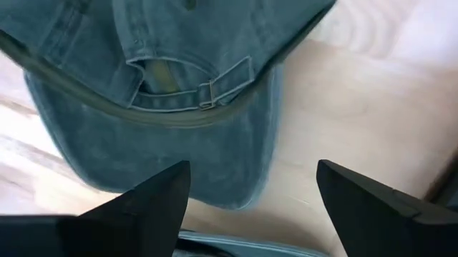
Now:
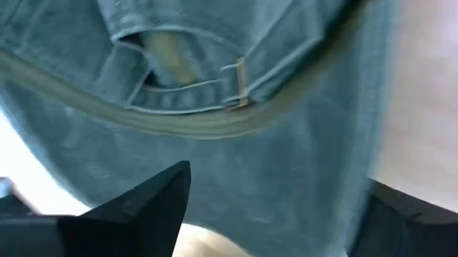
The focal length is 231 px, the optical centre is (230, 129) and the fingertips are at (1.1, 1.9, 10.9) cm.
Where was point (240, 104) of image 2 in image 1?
[210, 106]
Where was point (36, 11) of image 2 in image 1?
[73, 39]
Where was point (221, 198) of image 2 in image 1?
[195, 167]
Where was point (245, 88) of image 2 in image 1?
[215, 97]
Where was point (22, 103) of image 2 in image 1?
[52, 102]
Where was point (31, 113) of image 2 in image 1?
[59, 109]
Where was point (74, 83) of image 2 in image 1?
[92, 89]
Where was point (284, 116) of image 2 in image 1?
[236, 113]
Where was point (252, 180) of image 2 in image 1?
[215, 152]
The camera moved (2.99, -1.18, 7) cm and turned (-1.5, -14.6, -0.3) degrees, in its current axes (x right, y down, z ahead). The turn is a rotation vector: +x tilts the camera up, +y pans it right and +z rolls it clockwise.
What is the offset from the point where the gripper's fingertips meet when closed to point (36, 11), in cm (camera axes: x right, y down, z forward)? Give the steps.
In image 1: (73, 39)
Lens distortion: small
Without the rotation = (73, 39) rotated by (1.5, 14.6, 0.3) degrees = (147, 43)
Shift in x = 147 - 36 = 111 px
Pixels from centre = 147 - 230 = -83 px
Depth = (focal length * move right - pixels from centre * move ahead) / shift = (231 * 2.99 - (-83) * 7) / 111 = (690.69 - (-581)) / 111 = 1271.69 / 111 = 11.5 cm
Right of the camera = (x - centre x) * depth / focal length = (36 - 230) * 11.5 / 231 = -9.7 cm
Down from the camera = (y - centre y) * depth / focal length = (11 - 129) * 11.5 / 231 = -5.9 cm
From the fingertips = (right, down, depth) - fingertips = (-9.7, -5.9, 11.5) - (1.1, 1.9, 10.9) = (-10.8, -7.8, 0.6) cm
If I closed now, would that point be between the fingertips? no
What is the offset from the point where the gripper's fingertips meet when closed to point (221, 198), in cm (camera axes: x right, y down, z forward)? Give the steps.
In image 1: (195, 167)
Lens distortion: small
Without the rotation = (195, 167) rotated by (1.5, 14.6, 0.3) degrees = (254, 161)
Shift in y = 161 - 198 = -37 px
Pixels from centre = 161 - 129 = 32 px
Depth = (focal length * move down - pixels from centre * move ahead) / shift = (231 * (-1.18) - 32 * 7) / (-37) = (-272.58 - 224) / (-37) = -496.58 / (-37) = 13.4 cm
Right of the camera = (x - centre x) * depth / focal length = (221 - 230) * 13.4 / 231 = -0.5 cm
Down from the camera = (y - centre y) * depth / focal length = (198 - 129) * 13.4 / 231 = 4.0 cm
From the fingertips = (right, down, depth) - fingertips = (-0.5, 4.0, 13.4) - (1.1, 1.9, 10.9) = (-1.6, 2.1, 2.5) cm
If I closed now, would that point be between the fingertips? no
